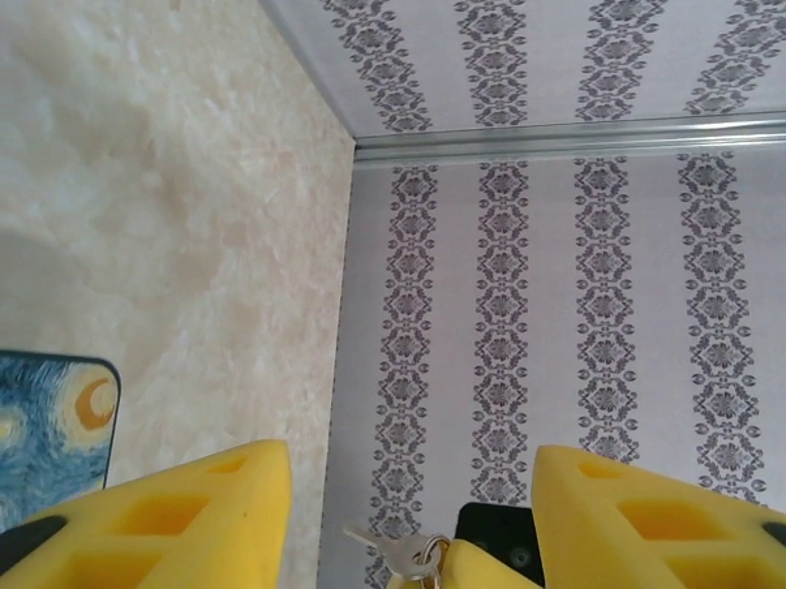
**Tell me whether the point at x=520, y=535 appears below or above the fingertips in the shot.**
below

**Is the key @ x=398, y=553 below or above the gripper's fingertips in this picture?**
below

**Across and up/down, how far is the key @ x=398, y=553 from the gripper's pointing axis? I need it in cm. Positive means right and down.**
[-0.4, 5.3]

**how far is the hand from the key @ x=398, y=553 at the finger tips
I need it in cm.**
5.7

